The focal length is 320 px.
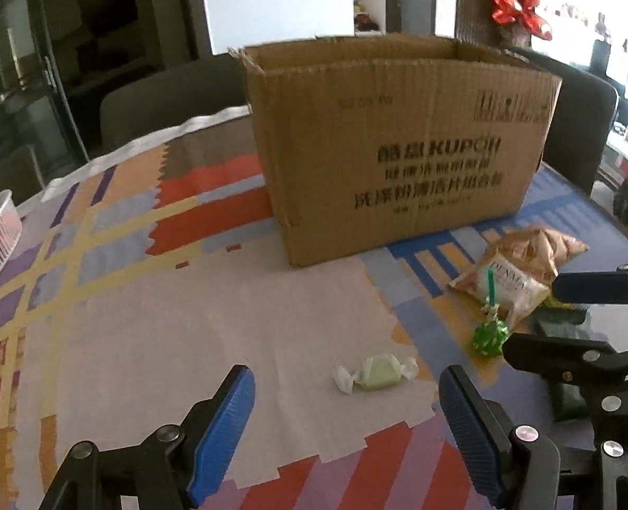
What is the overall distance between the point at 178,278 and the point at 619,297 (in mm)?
316

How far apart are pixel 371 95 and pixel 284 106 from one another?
0.048 metres

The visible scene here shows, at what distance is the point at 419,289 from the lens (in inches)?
8.89

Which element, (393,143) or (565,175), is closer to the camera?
(393,143)

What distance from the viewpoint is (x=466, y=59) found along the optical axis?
10.63 inches

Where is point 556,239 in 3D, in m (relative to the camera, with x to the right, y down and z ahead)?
(0.186, -0.017, 0.199)

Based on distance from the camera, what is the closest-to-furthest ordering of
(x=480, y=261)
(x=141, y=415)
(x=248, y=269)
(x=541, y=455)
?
(x=541, y=455) < (x=141, y=415) < (x=480, y=261) < (x=248, y=269)

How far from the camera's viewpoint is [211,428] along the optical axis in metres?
0.077

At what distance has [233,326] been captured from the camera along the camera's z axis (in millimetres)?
220

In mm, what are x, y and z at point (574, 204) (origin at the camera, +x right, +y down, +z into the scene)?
(303, -70, 287)

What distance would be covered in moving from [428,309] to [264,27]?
4.339ft

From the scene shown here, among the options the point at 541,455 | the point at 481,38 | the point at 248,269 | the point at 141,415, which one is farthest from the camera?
the point at 481,38

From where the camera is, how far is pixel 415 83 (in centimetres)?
16.2

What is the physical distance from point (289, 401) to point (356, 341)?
58 millimetres

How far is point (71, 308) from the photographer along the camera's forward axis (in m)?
0.253

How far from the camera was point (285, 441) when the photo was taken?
0.159 metres

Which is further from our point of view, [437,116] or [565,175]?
[565,175]

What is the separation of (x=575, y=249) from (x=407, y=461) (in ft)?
0.675

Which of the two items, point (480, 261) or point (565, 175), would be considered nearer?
point (480, 261)

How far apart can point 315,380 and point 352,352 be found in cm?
3.0

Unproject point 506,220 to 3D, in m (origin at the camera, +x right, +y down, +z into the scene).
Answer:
(0.185, -0.037, 0.272)

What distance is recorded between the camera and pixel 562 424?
135 millimetres

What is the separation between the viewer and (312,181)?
0.198m
